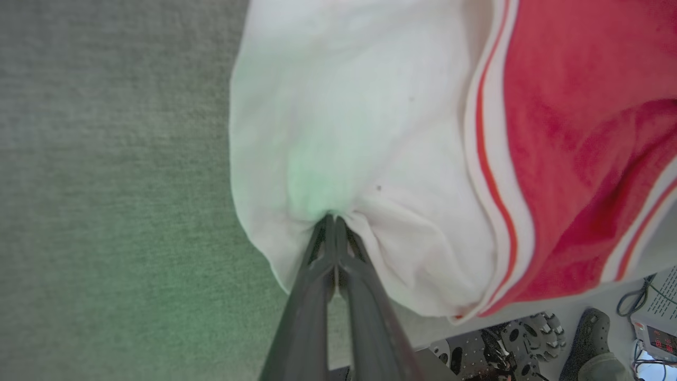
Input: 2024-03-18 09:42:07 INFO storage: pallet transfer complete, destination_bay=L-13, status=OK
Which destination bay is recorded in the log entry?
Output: L-13
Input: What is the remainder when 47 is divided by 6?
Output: The remainder is 5
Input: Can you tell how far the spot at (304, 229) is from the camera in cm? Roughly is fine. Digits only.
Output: 9
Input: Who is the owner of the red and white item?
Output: The photo does not provide any means of telling who owns it.
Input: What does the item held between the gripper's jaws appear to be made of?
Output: Soft fabric
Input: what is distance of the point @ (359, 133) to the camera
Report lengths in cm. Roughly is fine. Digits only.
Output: 9
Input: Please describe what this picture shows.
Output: A gripper is grasping the edge of a white and red piece of fabric that lies on a grey-green surface, with some equipment and cables visible in the lower right corner.
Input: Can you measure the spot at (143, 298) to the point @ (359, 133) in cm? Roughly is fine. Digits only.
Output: 9
